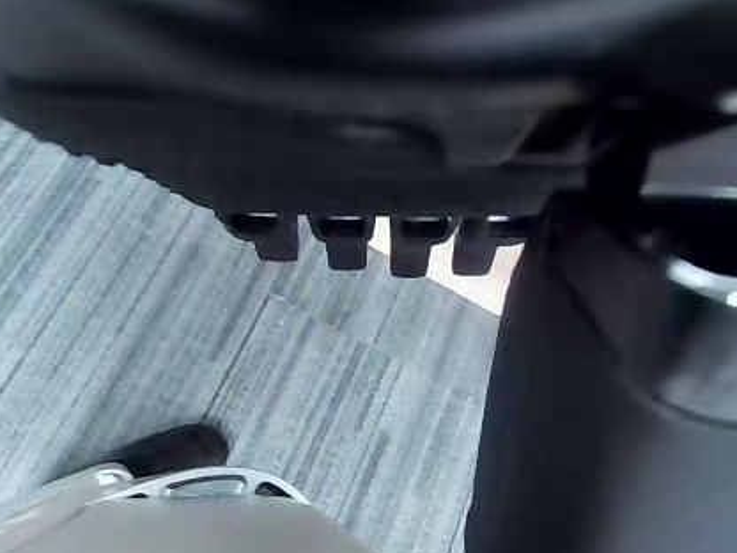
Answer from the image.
### Could you tell me how far apart pixel (470,477) and pixel (599,146) really are? Tell me briefly.
Roughly 0.618 m in a straight line.

### How much further from the camera does pixel (314,429) appear to be than pixel (599,146)? Tell me briefly.
by 0.530 m

### From the camera's point of view, is pixel (530,61) or pixel (155,396) farther away? Tell me briefly.
The more distant is pixel (155,396).

### Compute the depth of pixel (314,300) in camera coordinates. Tell me briefly.
It's 0.628 m away.

